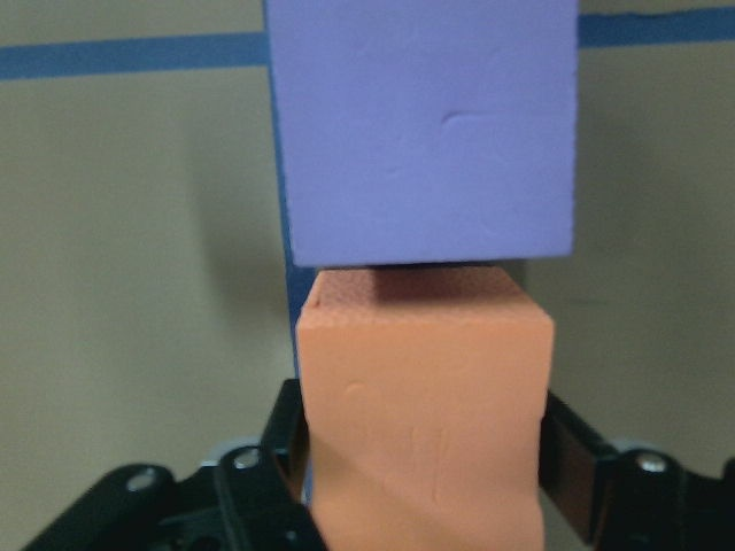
Straight-line range from the fingertips to the orange block near (427, 361): 38 mm.
The purple block near (427, 111) is at a depth of 106 mm.
In the end effector frame, the vertical misalignment between the approach axis and the purple block near (427, 111) is 80 mm up.
